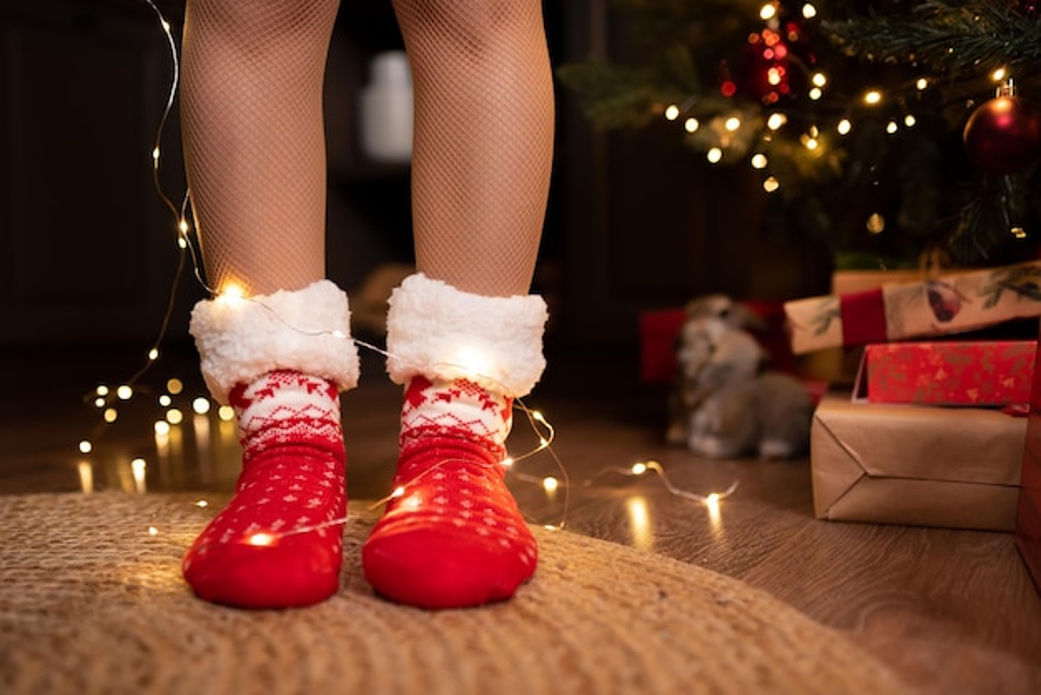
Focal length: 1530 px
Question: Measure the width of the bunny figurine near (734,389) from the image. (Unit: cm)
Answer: 13 cm

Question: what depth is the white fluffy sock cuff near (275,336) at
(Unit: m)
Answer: 1.04 m

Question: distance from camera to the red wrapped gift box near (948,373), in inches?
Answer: 48 in

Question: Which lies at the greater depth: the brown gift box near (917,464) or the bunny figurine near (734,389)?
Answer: The bunny figurine

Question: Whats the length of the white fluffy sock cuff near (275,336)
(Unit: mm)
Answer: 107 mm

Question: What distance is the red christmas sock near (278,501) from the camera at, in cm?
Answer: 100 cm

